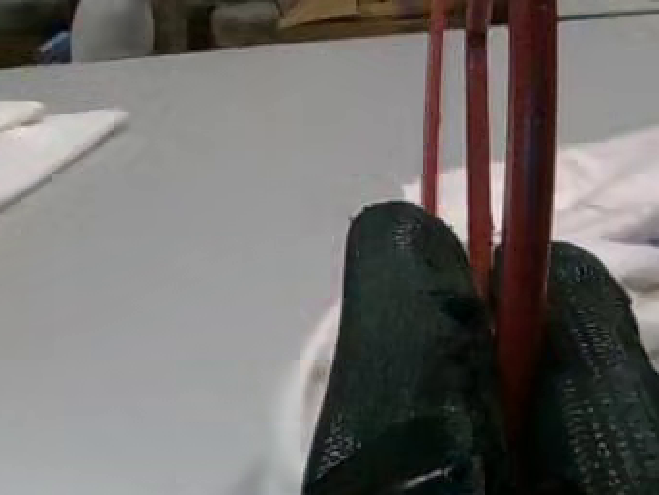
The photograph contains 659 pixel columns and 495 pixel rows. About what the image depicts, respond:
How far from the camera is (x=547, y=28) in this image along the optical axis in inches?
2.63

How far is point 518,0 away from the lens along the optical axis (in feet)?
0.22

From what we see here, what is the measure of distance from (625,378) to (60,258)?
0.41 m

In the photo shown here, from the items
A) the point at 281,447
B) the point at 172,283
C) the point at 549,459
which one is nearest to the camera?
the point at 549,459

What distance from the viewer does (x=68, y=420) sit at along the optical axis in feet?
1.04

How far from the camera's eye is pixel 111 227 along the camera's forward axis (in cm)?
45.7

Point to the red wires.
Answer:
[530,128]

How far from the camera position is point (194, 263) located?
1.345 feet

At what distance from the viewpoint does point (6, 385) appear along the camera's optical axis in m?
0.34

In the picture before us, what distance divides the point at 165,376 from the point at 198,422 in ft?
0.11

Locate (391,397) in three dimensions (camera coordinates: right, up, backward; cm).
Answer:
(0.5, -1.2, -6.2)

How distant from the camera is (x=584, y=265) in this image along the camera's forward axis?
7.9cm

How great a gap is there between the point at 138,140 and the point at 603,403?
537 millimetres

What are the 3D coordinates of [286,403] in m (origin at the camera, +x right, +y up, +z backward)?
(-0.016, -0.061, -0.313)

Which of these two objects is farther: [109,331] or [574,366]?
[109,331]

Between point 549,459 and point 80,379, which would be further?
point 80,379

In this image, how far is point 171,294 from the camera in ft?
1.27
